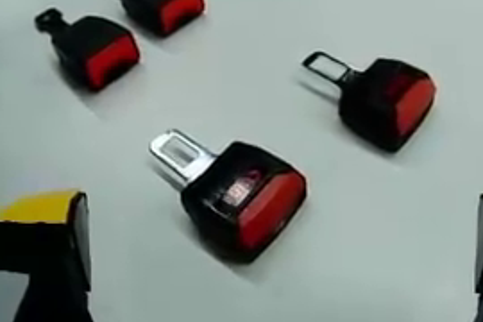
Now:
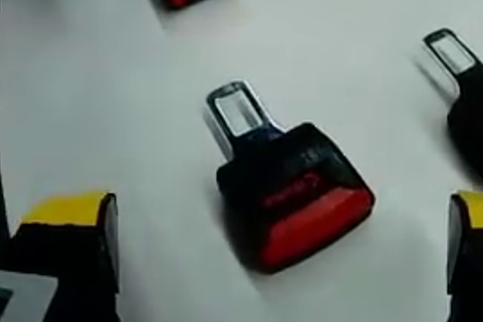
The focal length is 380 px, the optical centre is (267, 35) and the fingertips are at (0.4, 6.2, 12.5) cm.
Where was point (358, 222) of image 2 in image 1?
[302, 198]
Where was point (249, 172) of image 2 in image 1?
[205, 186]
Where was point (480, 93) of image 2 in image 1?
[357, 88]
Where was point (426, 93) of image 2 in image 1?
[315, 101]
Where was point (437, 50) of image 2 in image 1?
[315, 69]
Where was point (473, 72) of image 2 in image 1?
[347, 76]
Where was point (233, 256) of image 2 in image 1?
[210, 257]
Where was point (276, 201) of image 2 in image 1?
[235, 197]
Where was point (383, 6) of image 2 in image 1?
[263, 48]
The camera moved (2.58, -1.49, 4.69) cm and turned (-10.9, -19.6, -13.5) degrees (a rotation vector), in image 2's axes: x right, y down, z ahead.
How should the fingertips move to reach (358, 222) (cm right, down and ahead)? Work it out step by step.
Same point in image 1: (302, 198)
Lens distortion: too large to triangulate
Depth ≈ 13.1 cm
Right of the camera ≈ 3.5 cm
Down from the camera ≈ 7.2 cm
From the fingertips = (right, down, depth) − fingertips = (3.5, 7.2, 13.1) − (0.4, 6.2, 12.5) = (3.1, 1.0, 0.6) cm
Between the fingers? maybe
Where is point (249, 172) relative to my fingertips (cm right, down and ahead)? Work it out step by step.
Same point in image 1: (205, 186)
Lens distortion: significant, but it mostly cancels in the depth
Corrected for the turn = (205, 186) rotated by (10.9, 19.6, 13.5) degrees = (312, 104)
Disparity in y = 104 − 172 = -68 px
Pixels from centre = 104 − 35 = 69 px
Depth = (focal length × move down − pixels from centre × move ahead) ÷ disparity = (380 × (-1.49) − 69 × 4.69) ÷ (-68) = (-566.2 − 323.61) ÷ (-68) = -889.81 ÷ (-68) = 13.1 cm
Right of the camera ≈ -0.7 cm
Down from the camera ≈ 5.0 cm
From the fingertips = (right, down, depth) − fingertips = (-0.7, 5.0, 13.1) − (0.4, 6.2, 12.5) = (-1.1, -1.2, 0.6) cm
Between the fingers? maybe
